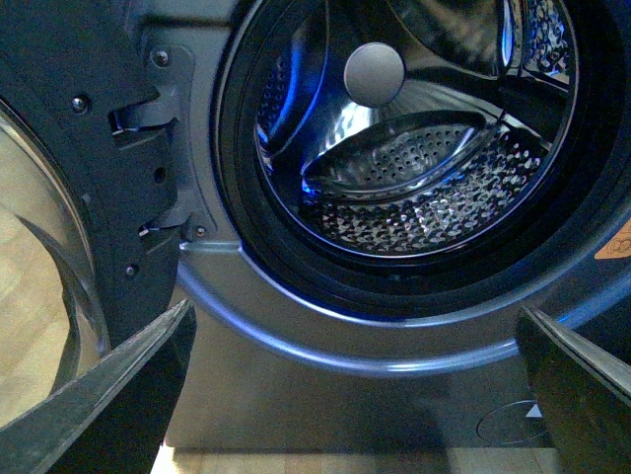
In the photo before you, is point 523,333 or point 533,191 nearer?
point 523,333

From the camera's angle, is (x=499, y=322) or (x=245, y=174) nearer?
(x=245, y=174)

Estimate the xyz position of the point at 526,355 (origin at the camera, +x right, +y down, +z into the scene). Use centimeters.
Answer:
(5.0, 2.7, 9.3)

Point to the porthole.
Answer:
[415,168]

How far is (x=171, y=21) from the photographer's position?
270 mm

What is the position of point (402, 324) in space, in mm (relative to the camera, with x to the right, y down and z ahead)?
(101, 94, 455)

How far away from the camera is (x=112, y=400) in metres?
0.067

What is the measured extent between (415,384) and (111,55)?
1.541ft

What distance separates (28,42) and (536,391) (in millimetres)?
253

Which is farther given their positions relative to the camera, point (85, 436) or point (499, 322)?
point (499, 322)

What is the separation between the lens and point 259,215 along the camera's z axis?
384 mm

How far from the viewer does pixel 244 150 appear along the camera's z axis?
13.37 inches

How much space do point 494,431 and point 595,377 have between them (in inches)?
23.23

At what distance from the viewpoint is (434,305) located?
458 mm

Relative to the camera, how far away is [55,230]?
0.200 metres

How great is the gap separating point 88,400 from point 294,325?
0.388 metres

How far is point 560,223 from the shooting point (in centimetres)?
40.5

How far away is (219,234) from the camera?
0.379m
